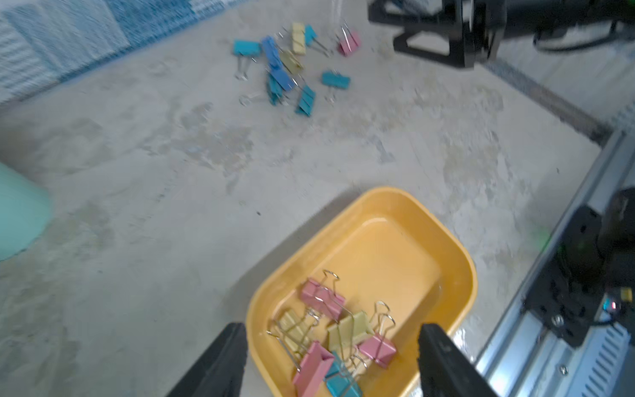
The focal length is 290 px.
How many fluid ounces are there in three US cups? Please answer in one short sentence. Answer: There are 24 US fluid ounces in three US cups.
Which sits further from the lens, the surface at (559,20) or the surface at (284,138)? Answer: surface at (284,138)
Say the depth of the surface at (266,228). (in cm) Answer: 39.1
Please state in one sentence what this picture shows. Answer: The picture shows a grey tabletop with a yellow-orange bin holding colourful binder clips, a further group of binder clips beyond it, and parts of robotic equipment at the edges.
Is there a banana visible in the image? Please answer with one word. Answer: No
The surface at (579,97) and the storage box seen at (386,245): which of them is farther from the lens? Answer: surface at (579,97)
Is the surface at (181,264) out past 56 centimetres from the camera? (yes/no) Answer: no
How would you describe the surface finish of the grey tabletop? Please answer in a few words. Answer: Mottled, with faint blotches.
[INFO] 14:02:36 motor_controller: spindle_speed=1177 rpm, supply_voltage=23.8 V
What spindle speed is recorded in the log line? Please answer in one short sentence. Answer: The recorded spindle speed is 1177 rpm.
